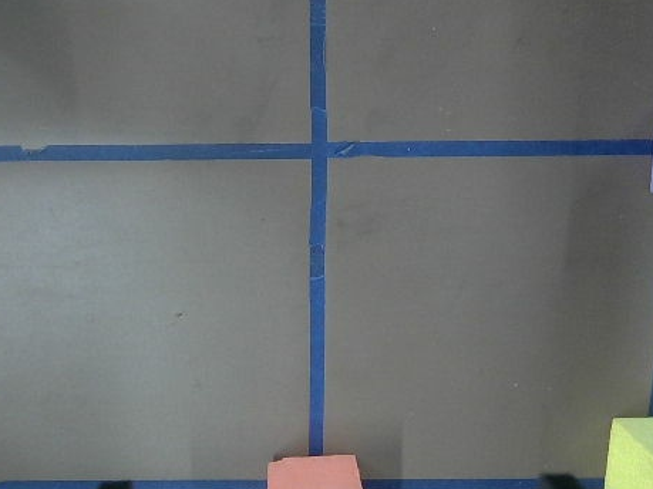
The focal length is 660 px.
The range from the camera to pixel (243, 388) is 45 cm.
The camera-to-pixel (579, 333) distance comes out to 46 cm.
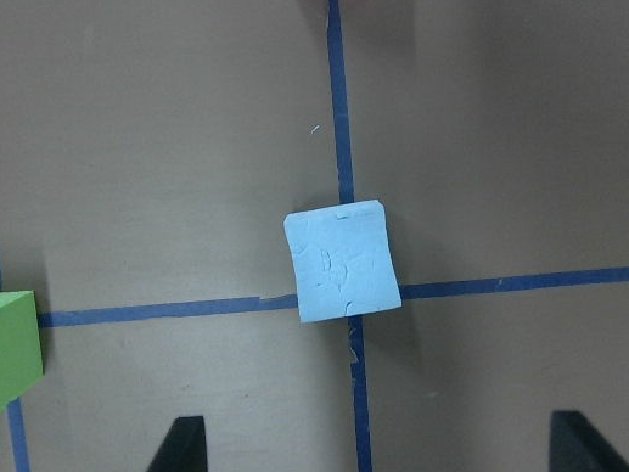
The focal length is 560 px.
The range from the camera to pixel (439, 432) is 40 cm.
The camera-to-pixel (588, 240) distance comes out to 38 cm.
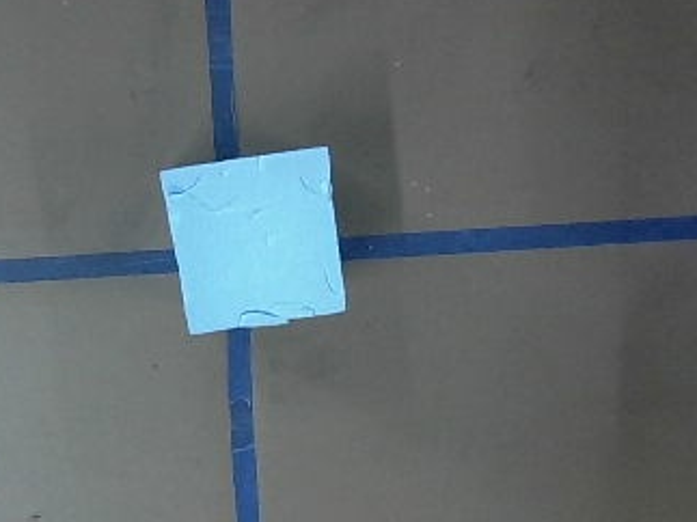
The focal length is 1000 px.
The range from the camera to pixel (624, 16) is 43 cm.
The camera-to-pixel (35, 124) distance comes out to 40 cm.
